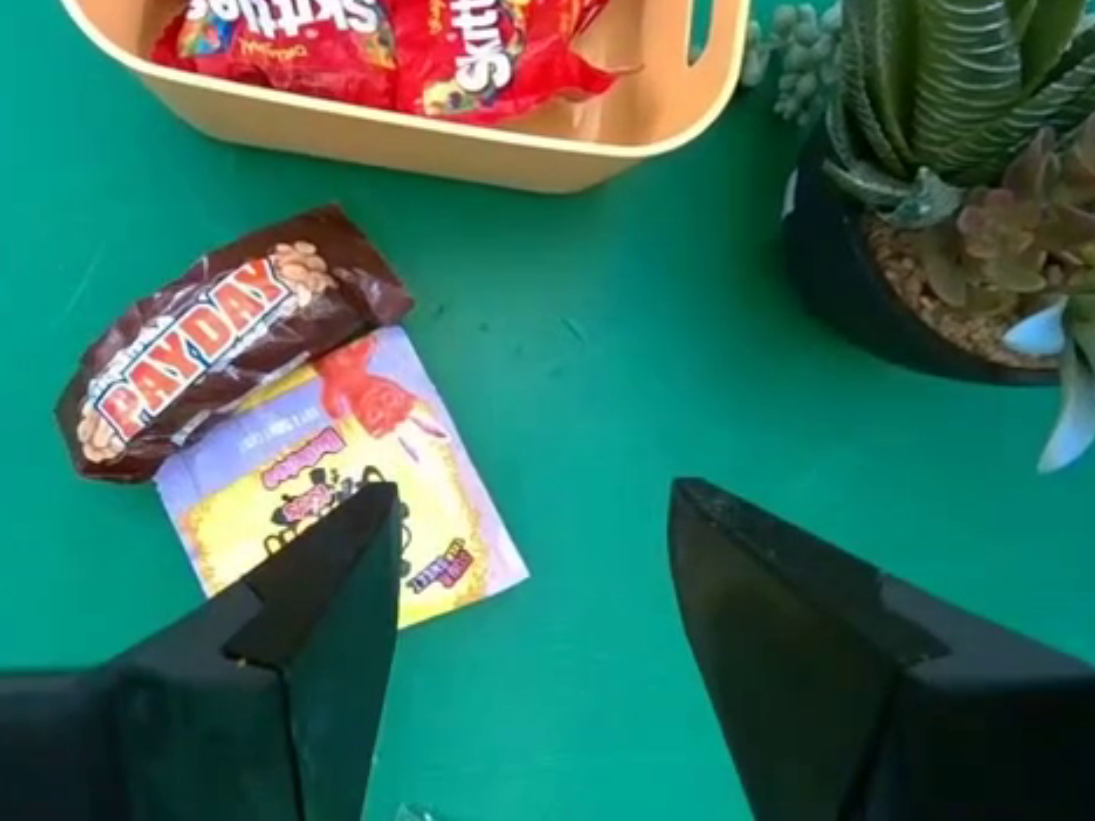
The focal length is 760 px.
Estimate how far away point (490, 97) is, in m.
0.202
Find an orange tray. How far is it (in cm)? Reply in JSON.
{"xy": [494, 157], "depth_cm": 18.3}
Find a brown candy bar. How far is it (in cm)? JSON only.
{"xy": [286, 293], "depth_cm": 19.6}
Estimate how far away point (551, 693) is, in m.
0.219
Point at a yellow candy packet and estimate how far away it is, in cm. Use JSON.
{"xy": [345, 426], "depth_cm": 21.2}
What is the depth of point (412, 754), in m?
0.212
